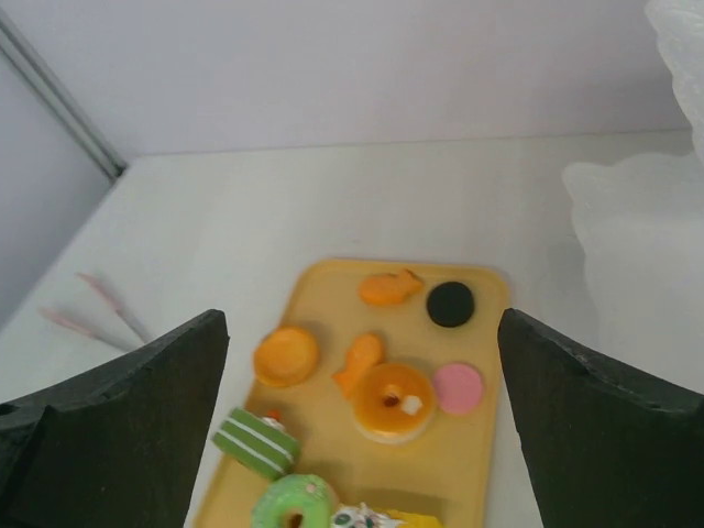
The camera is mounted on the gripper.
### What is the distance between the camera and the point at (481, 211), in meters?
About 0.522 m from the camera.

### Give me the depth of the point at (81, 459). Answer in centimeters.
I'd estimate 7.3 cm.

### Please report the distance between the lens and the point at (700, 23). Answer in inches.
Maybe 7.9 in.

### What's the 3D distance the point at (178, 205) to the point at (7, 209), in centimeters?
roughly 24.8 cm

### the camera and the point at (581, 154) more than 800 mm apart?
No.

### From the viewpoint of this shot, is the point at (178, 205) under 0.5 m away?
No.

